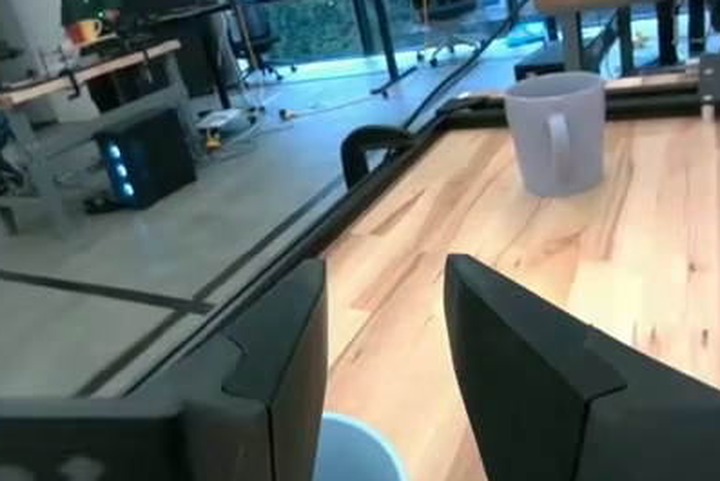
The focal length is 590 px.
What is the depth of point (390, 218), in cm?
59.9
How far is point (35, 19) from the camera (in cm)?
497.6
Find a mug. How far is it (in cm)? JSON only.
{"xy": [554, 104], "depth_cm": 53.0}
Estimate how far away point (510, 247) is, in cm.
49.0
